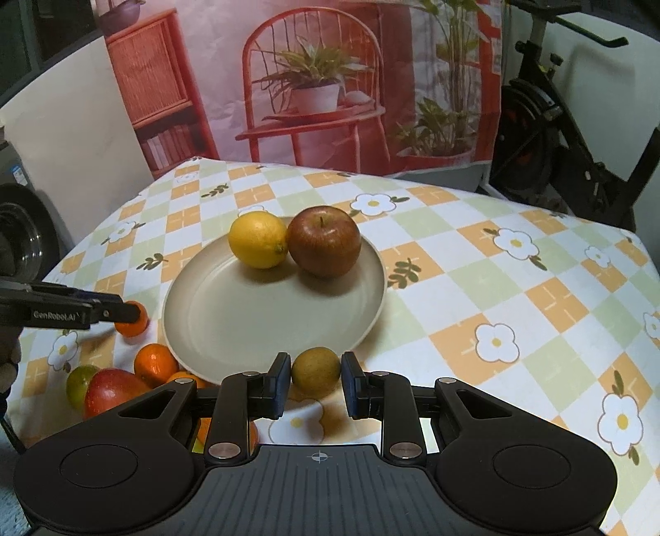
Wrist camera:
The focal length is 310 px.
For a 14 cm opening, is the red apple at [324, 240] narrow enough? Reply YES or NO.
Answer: YES
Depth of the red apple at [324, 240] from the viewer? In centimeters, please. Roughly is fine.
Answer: 25 cm
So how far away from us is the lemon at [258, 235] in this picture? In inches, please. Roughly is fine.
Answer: 11 in
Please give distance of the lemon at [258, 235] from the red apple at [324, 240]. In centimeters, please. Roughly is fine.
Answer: 6 cm
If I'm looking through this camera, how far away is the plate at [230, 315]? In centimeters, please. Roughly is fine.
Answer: 27 cm
